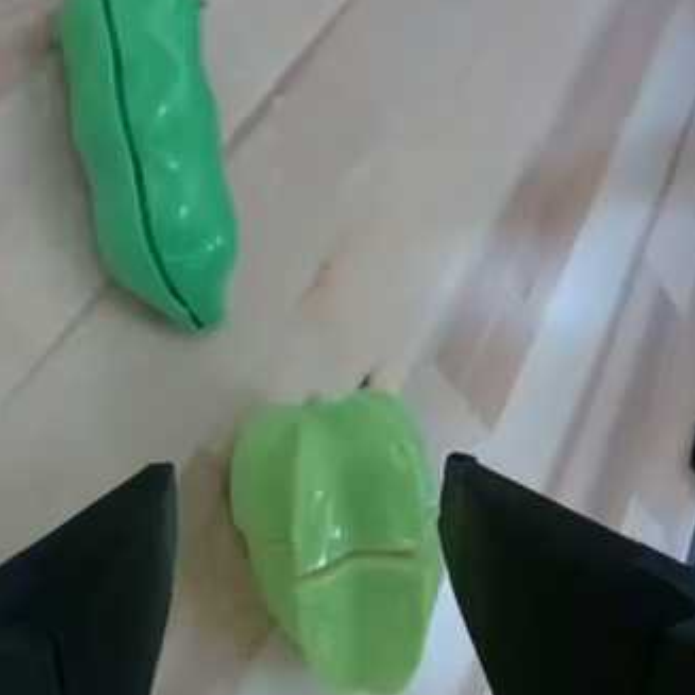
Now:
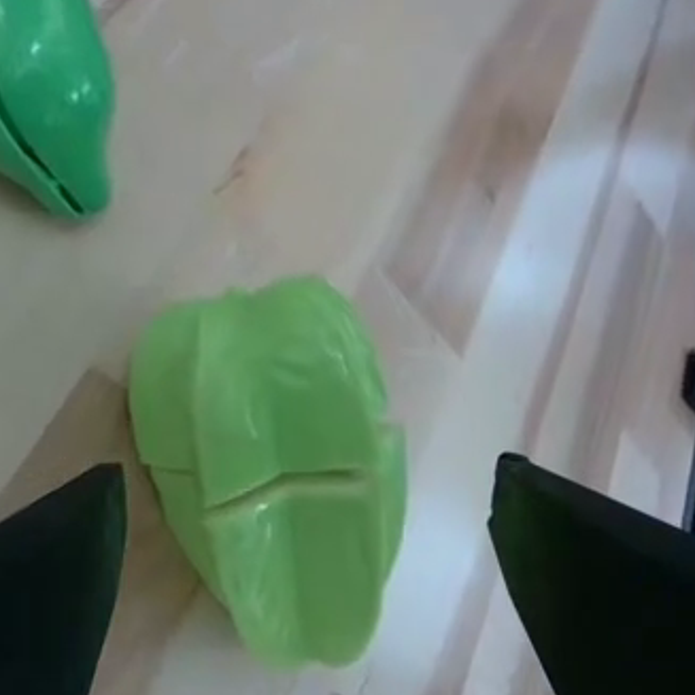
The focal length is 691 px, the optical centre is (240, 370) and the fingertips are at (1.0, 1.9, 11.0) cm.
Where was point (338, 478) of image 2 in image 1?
[396, 557]
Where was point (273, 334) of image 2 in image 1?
[352, 443]
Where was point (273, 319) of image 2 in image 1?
[353, 430]
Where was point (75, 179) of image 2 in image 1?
[202, 307]
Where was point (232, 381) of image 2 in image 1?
[321, 480]
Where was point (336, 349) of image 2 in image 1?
[401, 458]
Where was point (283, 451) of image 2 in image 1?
[355, 533]
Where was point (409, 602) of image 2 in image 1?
[439, 656]
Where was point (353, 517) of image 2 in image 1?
[406, 587]
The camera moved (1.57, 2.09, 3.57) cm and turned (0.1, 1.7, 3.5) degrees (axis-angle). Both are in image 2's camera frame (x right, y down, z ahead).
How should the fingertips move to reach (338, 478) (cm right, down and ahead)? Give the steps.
Same point in image 1: (396, 557)
Lens distortion: small
With the camera's turn undone = (396, 557) rotated by (-0.1, -1.7, -3.5) degrees = (386, 548)
Shift in y = 548 − 478 = 70 px
Pixels from centre = 548 − 370 = 178 px
Depth = (focal length × move down − pixels from centre × move ahead) / shift = (691 × 2.09 − 178 × 3.57) / 70 = (1444.19 − 635.46) / 70 = 808.73 / 70 = 11.6 cm
Right of the camera = (x − centre x) × depth / focal length = (338 − 240) × 11.6 / 691 = 1.6 cm
Down from the camera = (y − centre y) × depth / focal length = (478 − 370) × 11.6 / 691 = 1.8 cm
From the fingertips = (right, down, depth) − fingertips = (1.6, 1.8, 11.6) − (1.0, 1.9, 11.0) = (0.6, -0.1, 0.6) cm
If I closed now, would that point be between the fingertips? maybe
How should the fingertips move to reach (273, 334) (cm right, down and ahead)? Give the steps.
Same point in image 1: (352, 443)
Lens distortion: small
With the camera's turn undone = (352, 443) rotated by (-0.1, -1.7, -3.5) degrees = (335, 438)
Shift in y = 438 − 334 = 104 px
Pixels from centre = 438 − 370 = 68 px
Depth = (focal length × move down − pixels from centre × move ahead) / shift = (691 × 2.09 − 68 × 3.57) / 104 = (1444.19 − 242.76) / 104 = 1201.43 / 104 = 11.6 cm
Right of the camera = (x − centre x) × depth / focal length = (273 − 240) × 11.6 / 691 = 0.6 cm
Down from the camera = (y − centre y) × depth / focal length = (334 − 370) × 11.6 / 691 = -0.6 cm
From the fingertips = (right, down, depth) − fingertips = (0.6, -0.6, 11.6) − (1.0, 1.9, 11.0) = (-0.4, -2.5, 0.6) cm
If I closed now, would that point be between the fingertips? no
